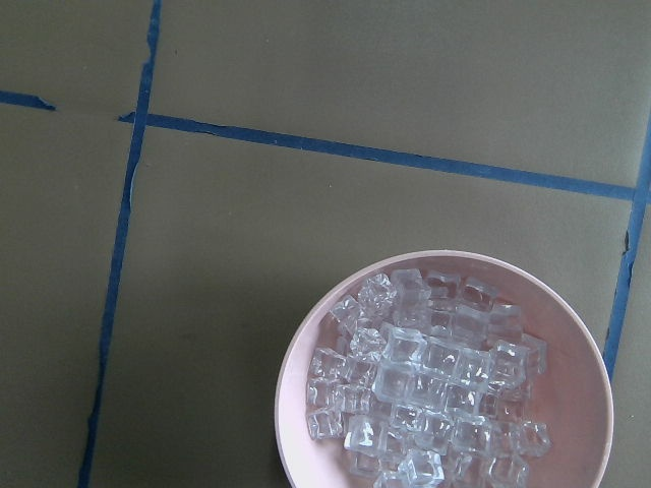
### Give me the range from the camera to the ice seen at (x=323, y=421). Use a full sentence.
The distance from the camera to the ice seen at (x=323, y=421) is 33.6 centimetres.

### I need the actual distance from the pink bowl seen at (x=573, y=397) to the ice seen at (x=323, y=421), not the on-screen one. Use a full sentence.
The Euclidean distance from the pink bowl seen at (x=573, y=397) to the ice seen at (x=323, y=421) measures 16.7 centimetres.

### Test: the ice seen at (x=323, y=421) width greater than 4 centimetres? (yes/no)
no

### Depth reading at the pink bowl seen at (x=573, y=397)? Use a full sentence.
The pink bowl seen at (x=573, y=397) sits 30.6 centimetres from the camera.

